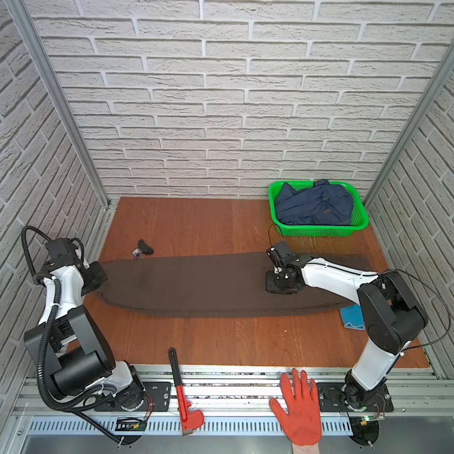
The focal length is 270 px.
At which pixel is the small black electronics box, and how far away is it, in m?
(123, 423), 0.738 m
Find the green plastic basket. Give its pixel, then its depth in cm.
(359, 220), 110.3 cm
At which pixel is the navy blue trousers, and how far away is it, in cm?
(325, 203), 114.3 cm
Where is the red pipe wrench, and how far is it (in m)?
(190, 417), 0.710 m
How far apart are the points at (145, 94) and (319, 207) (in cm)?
78.7
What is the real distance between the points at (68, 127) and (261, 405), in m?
1.08
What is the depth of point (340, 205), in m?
1.14
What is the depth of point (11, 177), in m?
0.71
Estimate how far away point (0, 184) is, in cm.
67.2
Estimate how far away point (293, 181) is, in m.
1.20
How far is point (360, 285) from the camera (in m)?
0.53
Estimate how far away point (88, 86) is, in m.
0.89
